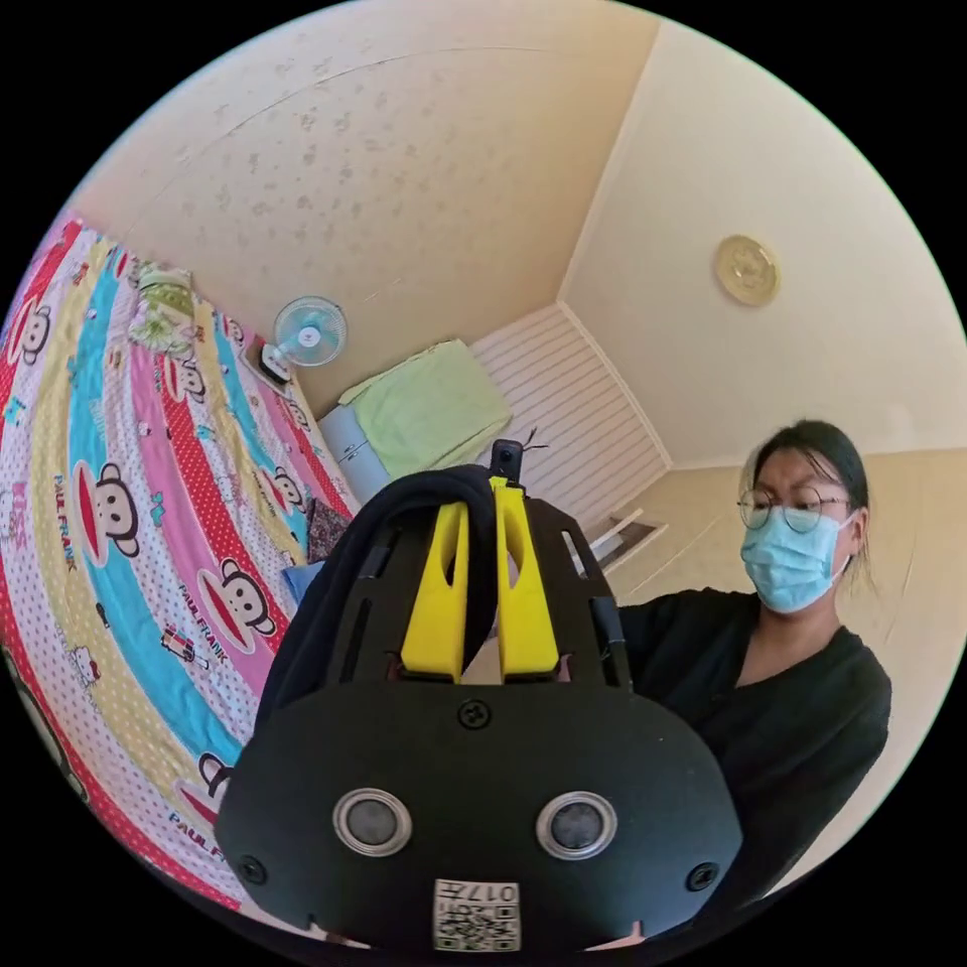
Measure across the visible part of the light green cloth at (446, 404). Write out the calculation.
Physical size ≈ 120.2 cm
Edges: (372, 445), (491, 381)
Size in pixels = √((491 − 372)² + (445 − 381)²) = 135 px
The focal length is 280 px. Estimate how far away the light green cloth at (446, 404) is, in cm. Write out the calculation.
Distance from the camera = focal length × physical size / size in pixels = 280 × 120.2 / 135 = 249.3 cm
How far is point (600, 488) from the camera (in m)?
2.780
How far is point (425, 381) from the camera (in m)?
2.366
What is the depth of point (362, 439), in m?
2.295
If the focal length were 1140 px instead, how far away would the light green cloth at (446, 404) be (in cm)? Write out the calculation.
Distance from the camera = focal length × physical size / size in pixels = 1140 × 120.2 / 135 = 1015.0 cm
